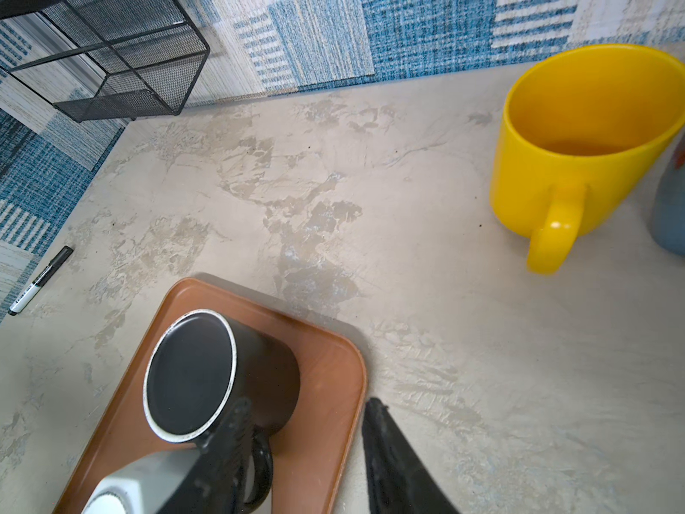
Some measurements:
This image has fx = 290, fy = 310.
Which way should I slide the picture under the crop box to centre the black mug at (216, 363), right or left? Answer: right
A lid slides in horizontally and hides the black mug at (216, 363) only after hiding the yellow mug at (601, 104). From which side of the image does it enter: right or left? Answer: right
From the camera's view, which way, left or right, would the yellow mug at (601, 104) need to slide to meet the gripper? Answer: left
